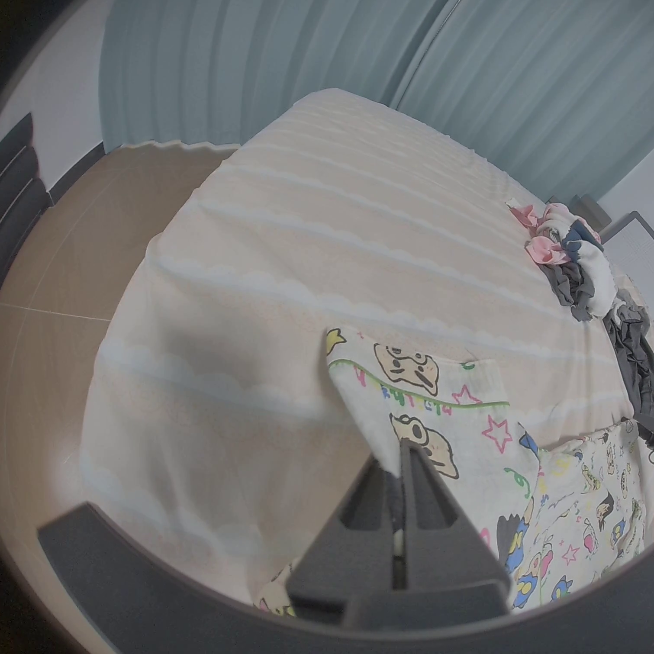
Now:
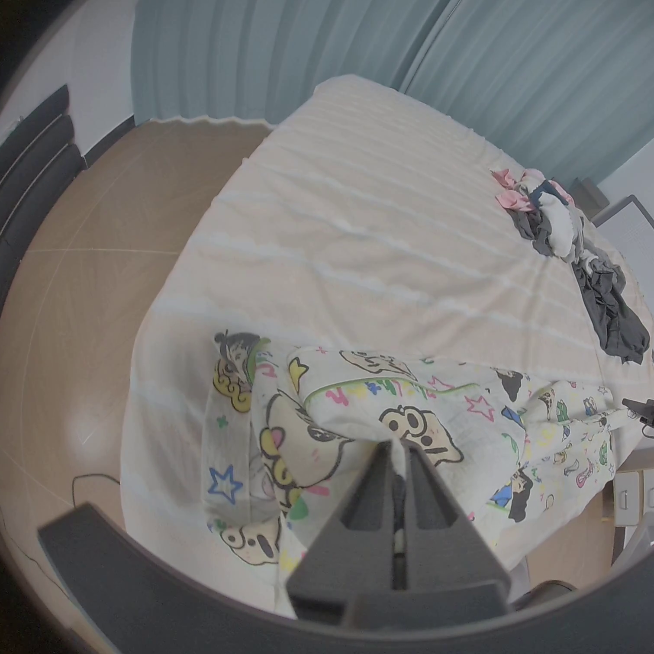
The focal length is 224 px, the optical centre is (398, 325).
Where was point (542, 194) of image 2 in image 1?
[582, 245]
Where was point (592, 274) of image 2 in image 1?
[621, 324]
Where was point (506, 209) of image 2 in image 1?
[539, 265]
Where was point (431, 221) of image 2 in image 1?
[471, 337]
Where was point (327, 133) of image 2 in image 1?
[293, 172]
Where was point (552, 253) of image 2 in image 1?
[589, 316]
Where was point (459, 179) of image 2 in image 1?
[484, 231]
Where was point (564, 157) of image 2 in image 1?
[565, 174]
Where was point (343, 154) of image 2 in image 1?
[317, 212]
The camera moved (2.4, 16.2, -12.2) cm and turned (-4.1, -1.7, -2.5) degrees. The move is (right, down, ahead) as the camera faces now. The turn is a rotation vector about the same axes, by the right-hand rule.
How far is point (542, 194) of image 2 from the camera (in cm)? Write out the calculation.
Match in image 1: (582, 245)
Lens distortion: too large to triangulate
Depth ≈ 46.5 cm
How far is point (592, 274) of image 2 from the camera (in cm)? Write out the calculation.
Match in image 1: (621, 324)
Lens distortion: too large to triangulate
Depth ≈ 58.5 cm
